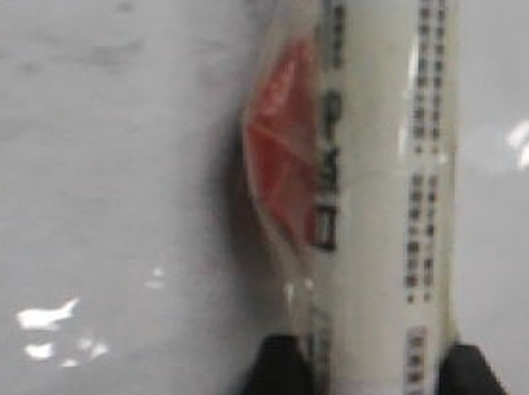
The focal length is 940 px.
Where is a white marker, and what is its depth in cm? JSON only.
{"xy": [382, 222], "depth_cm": 10.1}
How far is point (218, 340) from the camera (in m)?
0.128
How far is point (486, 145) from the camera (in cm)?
14.9
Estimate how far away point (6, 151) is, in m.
0.118
